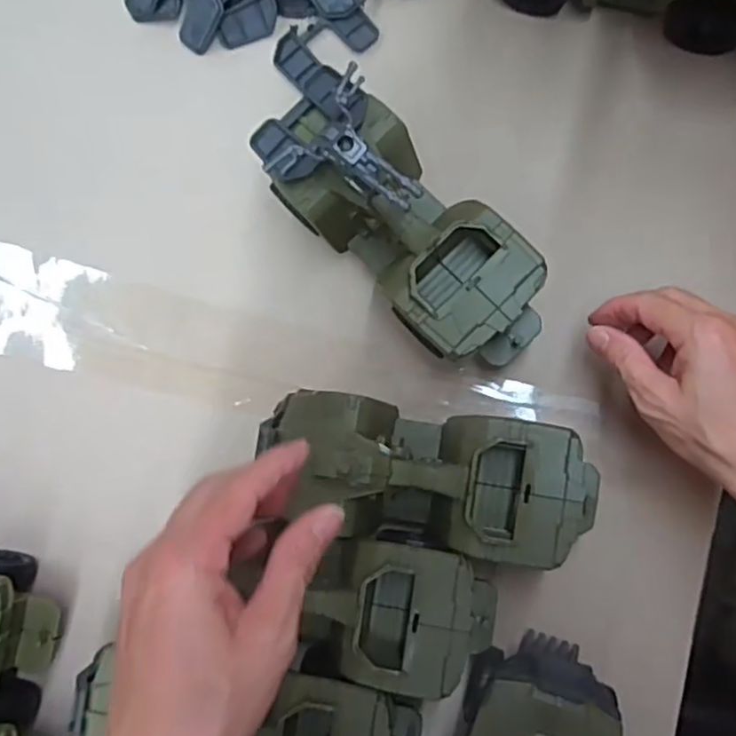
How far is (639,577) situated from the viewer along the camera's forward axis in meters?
0.429

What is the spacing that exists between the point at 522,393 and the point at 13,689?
0.375 meters

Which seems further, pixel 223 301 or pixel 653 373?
pixel 223 301

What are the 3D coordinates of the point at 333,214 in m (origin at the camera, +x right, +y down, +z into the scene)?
(-0.021, -0.092, 0.420)

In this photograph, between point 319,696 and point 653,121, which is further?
point 653,121

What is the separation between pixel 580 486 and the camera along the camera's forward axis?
0.373 meters

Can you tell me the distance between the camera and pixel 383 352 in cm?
46.1

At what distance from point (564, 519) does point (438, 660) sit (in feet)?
0.334

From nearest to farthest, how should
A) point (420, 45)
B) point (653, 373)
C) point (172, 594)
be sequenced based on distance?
point (172, 594) → point (653, 373) → point (420, 45)

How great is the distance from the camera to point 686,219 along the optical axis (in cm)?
45.3

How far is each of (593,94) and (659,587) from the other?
323 mm

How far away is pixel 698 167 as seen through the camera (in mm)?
452

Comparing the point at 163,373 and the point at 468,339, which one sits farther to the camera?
the point at 163,373

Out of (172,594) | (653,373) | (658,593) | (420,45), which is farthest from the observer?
(420,45)

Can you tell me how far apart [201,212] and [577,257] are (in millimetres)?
269

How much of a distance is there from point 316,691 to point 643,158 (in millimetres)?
388

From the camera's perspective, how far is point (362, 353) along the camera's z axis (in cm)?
46.3

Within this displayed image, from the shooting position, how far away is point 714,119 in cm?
45.0

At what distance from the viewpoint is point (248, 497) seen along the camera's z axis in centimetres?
27.6

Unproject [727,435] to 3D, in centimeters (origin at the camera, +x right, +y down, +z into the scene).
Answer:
(17.4, 3.3, 33.1)

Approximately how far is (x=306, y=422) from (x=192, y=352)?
0.430 feet

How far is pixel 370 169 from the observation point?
37.6 centimetres

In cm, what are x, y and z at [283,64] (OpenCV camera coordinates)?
(-5.8, -21.0, 48.4)
